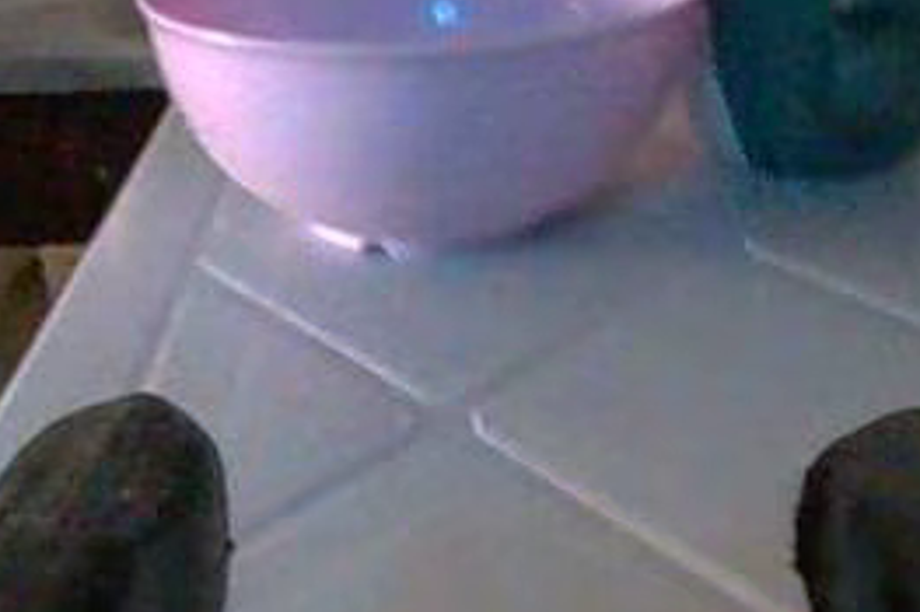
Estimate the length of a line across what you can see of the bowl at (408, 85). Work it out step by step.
Physical span: about 12.5 cm
Edge pixels: (169, 85), (673, 85)
Span in the image = 673 - 169 = 504 px
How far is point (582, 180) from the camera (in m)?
0.353
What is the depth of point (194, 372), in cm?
31.8
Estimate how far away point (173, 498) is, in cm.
8.7
